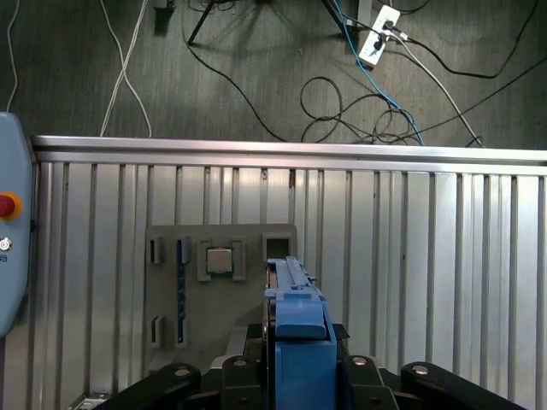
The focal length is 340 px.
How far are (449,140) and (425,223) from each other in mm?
1034

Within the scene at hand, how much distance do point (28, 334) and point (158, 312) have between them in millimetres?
187

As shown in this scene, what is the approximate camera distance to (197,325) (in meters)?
0.46

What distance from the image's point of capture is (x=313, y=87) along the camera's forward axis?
1337mm

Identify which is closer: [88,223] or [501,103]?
[88,223]

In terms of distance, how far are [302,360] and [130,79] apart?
145.2cm

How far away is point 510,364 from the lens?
18.87 inches

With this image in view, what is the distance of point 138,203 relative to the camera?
1.563ft

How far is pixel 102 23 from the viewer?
1.33 metres

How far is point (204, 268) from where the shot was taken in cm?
45.7

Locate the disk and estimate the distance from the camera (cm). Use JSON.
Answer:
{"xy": [299, 328], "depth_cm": 12.2}

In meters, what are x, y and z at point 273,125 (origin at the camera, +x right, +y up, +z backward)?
(0.010, 0.329, -1.332)

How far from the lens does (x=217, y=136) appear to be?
132.7cm

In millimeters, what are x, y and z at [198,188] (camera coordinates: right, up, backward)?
(-102, 29, -478)

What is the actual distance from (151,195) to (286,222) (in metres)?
0.20

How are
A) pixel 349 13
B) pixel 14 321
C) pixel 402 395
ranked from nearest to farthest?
pixel 402 395, pixel 14 321, pixel 349 13

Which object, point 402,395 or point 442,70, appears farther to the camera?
point 442,70

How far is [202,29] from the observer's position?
133.4 centimetres
